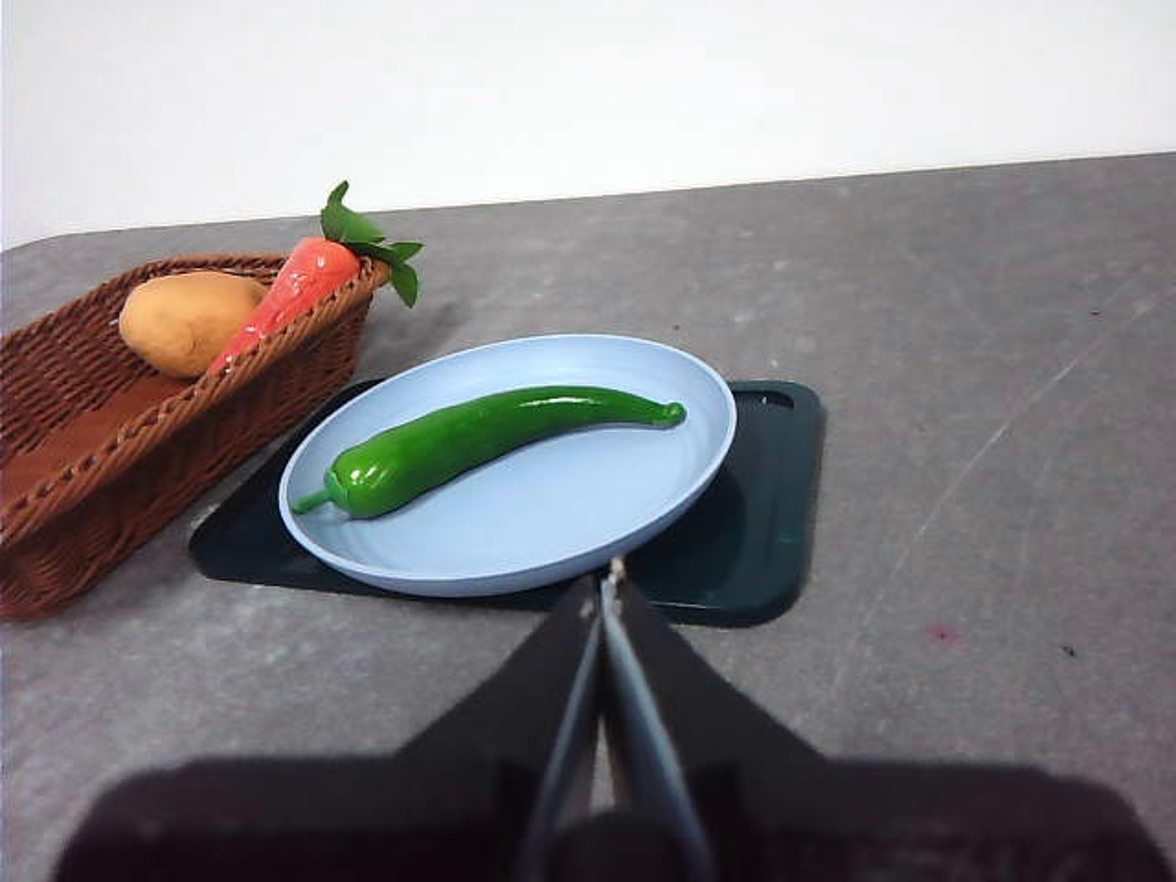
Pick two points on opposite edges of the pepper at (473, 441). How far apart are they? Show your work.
Real size: about 14.5 cm
Endpoints: (321, 488), (630, 394)
Size in pixels = sqrt((630 - 321)^2 + (488 - 394)^2) = 323 px
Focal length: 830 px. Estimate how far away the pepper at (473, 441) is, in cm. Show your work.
Depth = focal length * real size / size in pixels = 830 * 14.5 / 323 = 37.3 cm
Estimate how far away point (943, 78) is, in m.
0.63
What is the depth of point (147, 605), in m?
0.35
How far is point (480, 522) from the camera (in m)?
0.35
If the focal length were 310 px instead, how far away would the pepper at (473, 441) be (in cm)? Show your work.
Depth = focal length * real size / size in pixels = 310 * 14.5 / 323 = 13.9 cm
